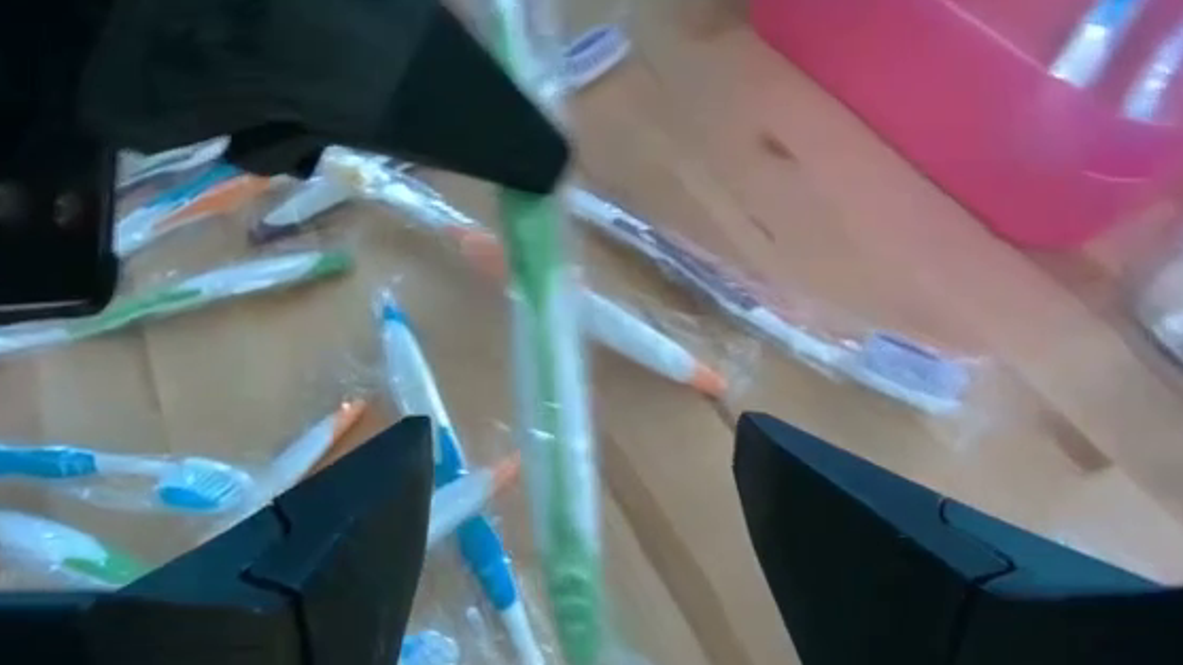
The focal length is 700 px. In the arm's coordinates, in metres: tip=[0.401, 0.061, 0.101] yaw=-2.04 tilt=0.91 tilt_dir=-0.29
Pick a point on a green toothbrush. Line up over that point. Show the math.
Green toothbrush: at (549, 355)
Where the gripper would land: (653, 585)
Gap right in the picture ≈ -0.011 m
Gap up in the picture ≈ 0.026 m
Picture right, in the arm's axes = (cos(yaw), sin(yaw)) = (cos(-2.04), sin(-2.04)) = (-0.452, -0.892)
Picture up, in the arm's axes = (-sin(yaw), cos(yaw)) = (0.892, -0.452)
Move = gap right × picture right + gap up × picture up = -0.011 × (-0.452, -0.892) + 0.026 × (0.892, -0.452) = (0.028, -0.002) m
Goal = tip + move = (0.401, 0.061) + (0.028, -0.002) = (0.429, 0.059) m
Length of the move = √(0.028² + (-0.002)²) = 0.028 m
Lined up before moving (within 0.02 m)? 0.028 ≥ 0.02, so no
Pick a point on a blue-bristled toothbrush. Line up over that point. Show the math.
Blue-bristled toothbrush: at (190, 485)
Where the gripper would land: (653, 585)
Gap right in the picture ≈ -0.144 m
Gap up in the picture ≈ 0.031 m
Picture right, in the arm's axes = (cos(yaw), sin(yaw)) = (cos(-2.04), sin(-2.04)) = (-0.452, -0.892)
Picture up, in the arm's axes = (-sin(yaw), cos(yaw)) = (0.892, -0.452)
Move = gap right × picture right + gap up × picture up = -0.144 × (-0.452, -0.892) + 0.031 × (0.892, -0.452) = (0.093, 0.114) m
Goal = tip + move = (0.401, 0.061) + (0.093, 0.114) = (0.494, 0.175) m
Length of the move = √(0.093² + 0.114²) = 0.147 m
Lined up before moving (within 0.02 m)? 0.147 ≥ 0.02, so no
